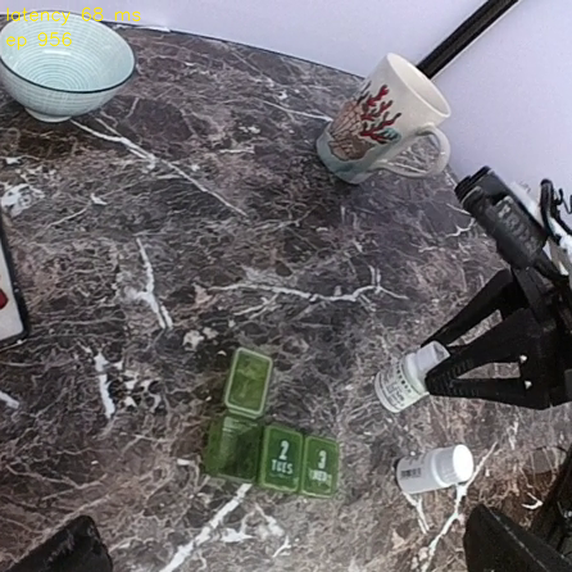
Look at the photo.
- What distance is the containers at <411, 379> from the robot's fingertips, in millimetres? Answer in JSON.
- {"result_mm": 195}
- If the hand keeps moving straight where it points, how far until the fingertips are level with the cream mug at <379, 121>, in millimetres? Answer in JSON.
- {"result_mm": 391}
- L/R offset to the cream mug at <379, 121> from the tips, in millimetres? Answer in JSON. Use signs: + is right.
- {"right_mm": 98}
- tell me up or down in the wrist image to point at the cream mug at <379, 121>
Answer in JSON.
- {"result": "up"}
